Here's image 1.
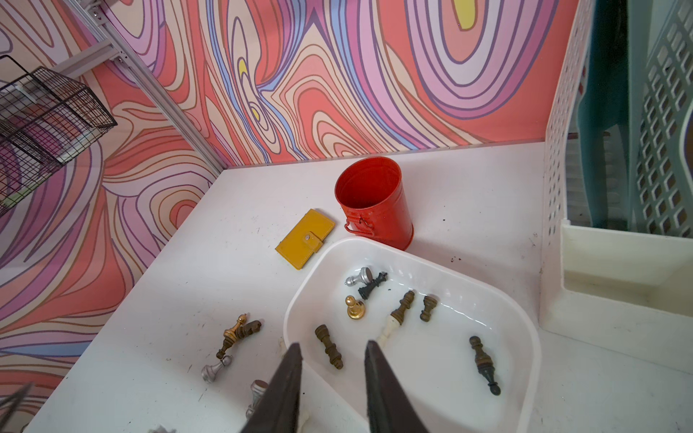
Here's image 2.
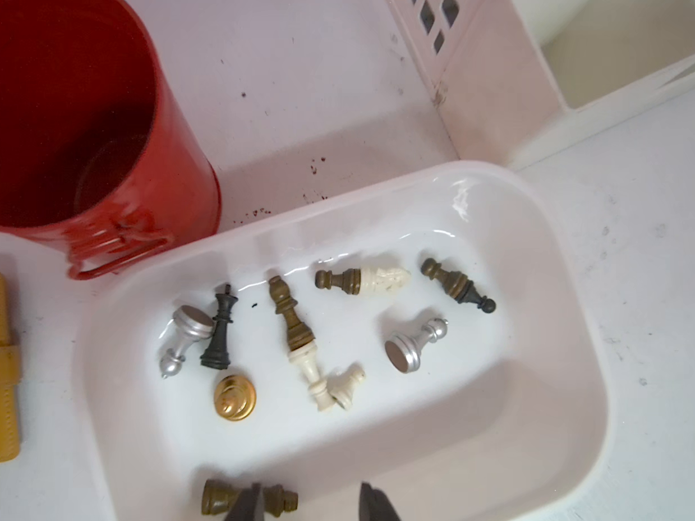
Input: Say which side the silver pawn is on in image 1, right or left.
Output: Left
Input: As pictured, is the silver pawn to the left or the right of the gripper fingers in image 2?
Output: Left
